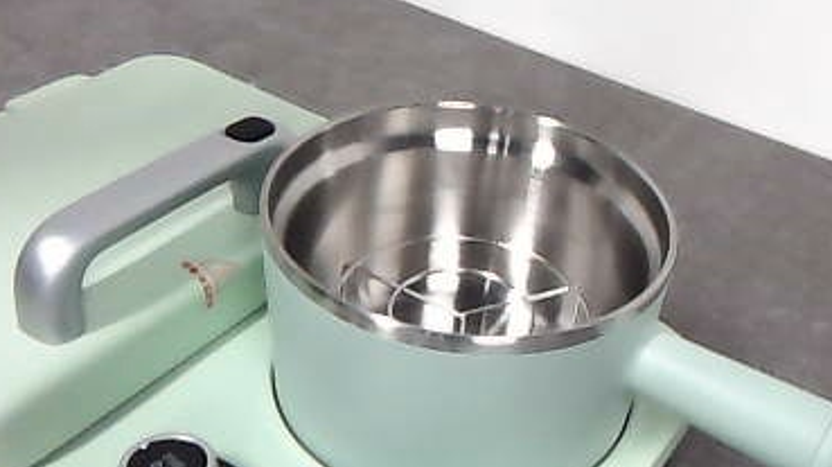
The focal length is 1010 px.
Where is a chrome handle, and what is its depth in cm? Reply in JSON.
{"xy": [89, 242], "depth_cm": 36.7}
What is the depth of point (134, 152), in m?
0.477
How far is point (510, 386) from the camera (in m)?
0.344
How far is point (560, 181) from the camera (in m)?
0.427
